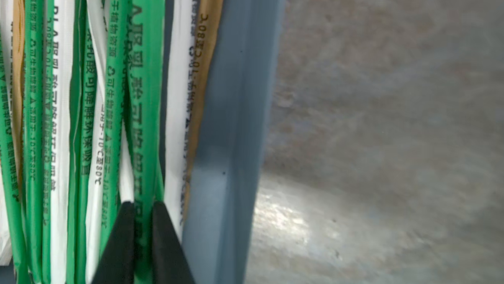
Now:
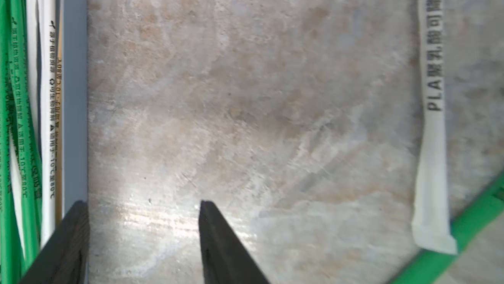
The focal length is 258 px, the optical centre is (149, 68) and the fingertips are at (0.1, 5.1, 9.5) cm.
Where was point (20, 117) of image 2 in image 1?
[139, 102]
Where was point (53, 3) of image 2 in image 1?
out of view
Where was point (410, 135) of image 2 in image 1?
out of view
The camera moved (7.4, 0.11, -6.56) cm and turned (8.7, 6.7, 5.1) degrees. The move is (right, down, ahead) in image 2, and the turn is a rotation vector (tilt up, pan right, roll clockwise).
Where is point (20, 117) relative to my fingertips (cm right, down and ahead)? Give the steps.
Same point in image 1: (139, 102)
Lens distortion: small
With the camera's turn undone = (139, 102) rotated by (-8.7, -6.7, -5.1) degrees = (113, 146)
Parallax in x = 113 - 20 = 93 px
Pixels from centre = 113 - 149 = -36 px
Depth = (focal length · move right - pixels from centre · move ahead) / parallax = (258 · 7.4 - (-36) · (-6.56)) / 93 = (1909.2 - 236.16) / 93 = 1673.04 / 93 = 18.0 cm
Right of the camera ≈ -8.9 cm
Down from the camera ≈ 3.2 cm
Offset = (right, down, depth) - fingertips = (-8.9, 3.2, 18.0) - (0.1, 5.1, 9.5) = (-9.0, -1.9, 8.5) cm
Between the fingers? no
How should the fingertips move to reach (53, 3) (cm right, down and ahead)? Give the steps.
Same point in image 1: out of view, so can't triangulate
Depth ≈ 17.9 cm
Right of the camera ≈ -6.6 cm
Down from the camera ≈ -4.2 cm
Offset = (right, down, depth) - fingertips = (-6.6, -4.2, 17.9) - (0.1, 5.1, 9.5) = (-6.7, -9.3, 8.4) cm
Between the fingers? no
